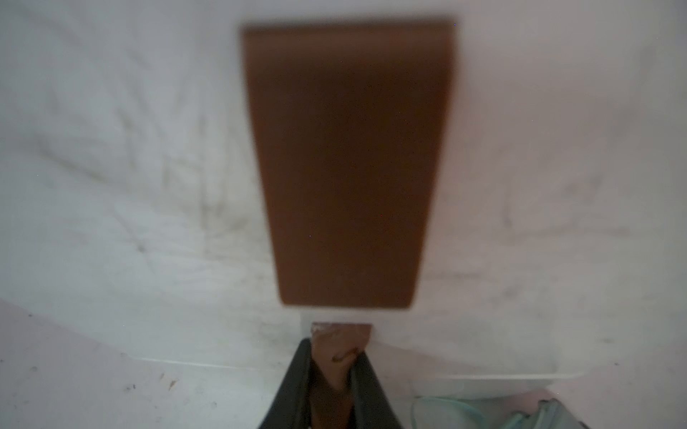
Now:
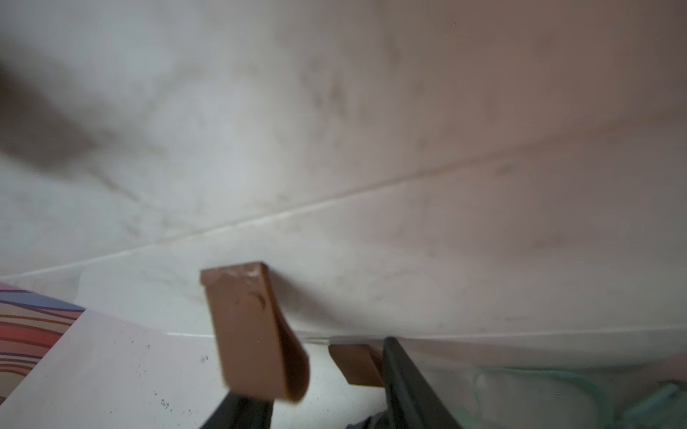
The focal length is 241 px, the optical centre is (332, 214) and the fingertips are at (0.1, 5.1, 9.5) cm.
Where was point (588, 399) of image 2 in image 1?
[474, 424]
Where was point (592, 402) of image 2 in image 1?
[475, 426]
